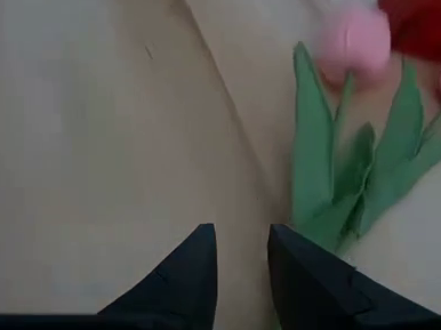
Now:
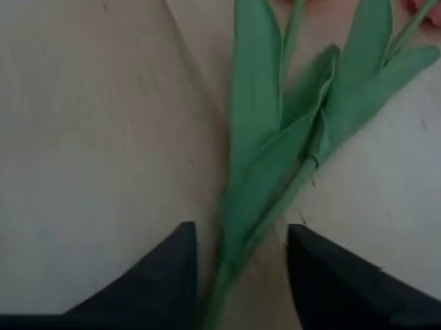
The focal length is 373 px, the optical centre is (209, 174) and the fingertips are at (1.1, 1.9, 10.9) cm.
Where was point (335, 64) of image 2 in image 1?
[375, 151]
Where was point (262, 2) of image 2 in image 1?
[319, 96]
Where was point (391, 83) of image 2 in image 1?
[420, 165]
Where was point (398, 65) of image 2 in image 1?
[426, 149]
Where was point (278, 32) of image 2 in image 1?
[331, 121]
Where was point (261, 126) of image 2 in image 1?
[317, 198]
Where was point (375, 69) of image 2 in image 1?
[408, 154]
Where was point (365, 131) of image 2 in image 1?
[399, 206]
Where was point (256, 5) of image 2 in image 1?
[314, 99]
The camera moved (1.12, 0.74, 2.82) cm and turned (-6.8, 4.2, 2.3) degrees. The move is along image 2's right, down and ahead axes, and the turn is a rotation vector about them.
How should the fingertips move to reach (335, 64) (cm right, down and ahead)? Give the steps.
Match in image 1: (375, 151)
Lens distortion: small
Without the rotation = (375, 151) rotated by (6.8, -4.2, -2.3) degrees = (344, 101)
Shift in y = 101 − 64 = 37 px
Pixels from centre = 101 − 174 = -73 px
Depth = (focal length × move down − pixels from centre × move ahead) / shift = (373 × 0.74 − (-73) × 2.82) / 37 = (276.02 − (-205.86)) / 37 = 481.88 / 37 = 13.0 cm
Right of the camera = (x − centre x) × depth / focal length = (335 − 209) × 13.0 / 373 = 4.4 cm
Down from the camera = (y − centre y) × depth / focal length = (64 − 174) × 13.0 / 373 = -3.8 cm
Offset = (right, down, depth) − fingertips = (4.4, -3.8, 13.0) − (1.1, 1.9, 10.9) = (3.3, -5.7, 2.1) cm
Between the fingers? no
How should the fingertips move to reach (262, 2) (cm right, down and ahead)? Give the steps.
Match in image 1: (319, 96)
Lens distortion: small
Without the rotation = (319, 96) rotated by (6.8, -4.2, -2.3) degrees = (289, 46)
Shift in y = 46 − 2 = 44 px
Pixels from centre = 46 − 174 = -128 px
Depth = (focal length × move down − pixels from centre × move ahead) / shift = (373 × 0.74 − (-128) × 2.82) / 44 = (276.02 − (-360.96)) / 44 = 636.98 / 44 = 14.5 cm
Right of the camera = (x − centre x) × depth / focal length = (262 − 209) × 14.5 / 373 = 2.1 cm
Down from the camera = (y − centre y) × depth / focal length = (2 − 174) × 14.5 / 373 = -6.7 cm
Offset = (right, down, depth) − fingertips = (2.1, -6.7, 14.5) − (1.1, 1.9, 10.9) = (1.0, -8.6, 3.6) cm
Between the fingers? no
